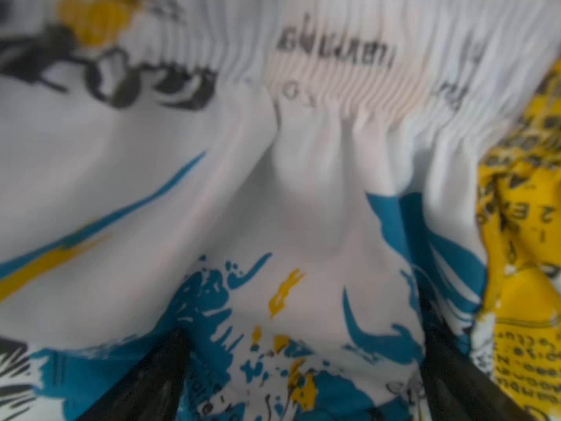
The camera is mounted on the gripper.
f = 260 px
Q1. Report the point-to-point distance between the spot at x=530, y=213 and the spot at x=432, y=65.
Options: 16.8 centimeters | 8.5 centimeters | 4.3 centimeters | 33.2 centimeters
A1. 4.3 centimeters

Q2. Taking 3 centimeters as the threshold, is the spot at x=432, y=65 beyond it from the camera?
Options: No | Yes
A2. Yes

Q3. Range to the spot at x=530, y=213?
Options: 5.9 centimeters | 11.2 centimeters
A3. 5.9 centimeters

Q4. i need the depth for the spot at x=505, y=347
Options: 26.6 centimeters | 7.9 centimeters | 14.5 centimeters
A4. 7.9 centimeters

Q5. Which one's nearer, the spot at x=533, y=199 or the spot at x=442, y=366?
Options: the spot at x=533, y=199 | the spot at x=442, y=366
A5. the spot at x=533, y=199

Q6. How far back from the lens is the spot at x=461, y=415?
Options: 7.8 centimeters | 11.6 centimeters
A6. 7.8 centimeters

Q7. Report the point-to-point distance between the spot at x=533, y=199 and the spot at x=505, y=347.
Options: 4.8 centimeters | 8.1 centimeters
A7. 4.8 centimeters

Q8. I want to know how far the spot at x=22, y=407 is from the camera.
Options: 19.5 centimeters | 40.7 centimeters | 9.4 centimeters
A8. 9.4 centimeters

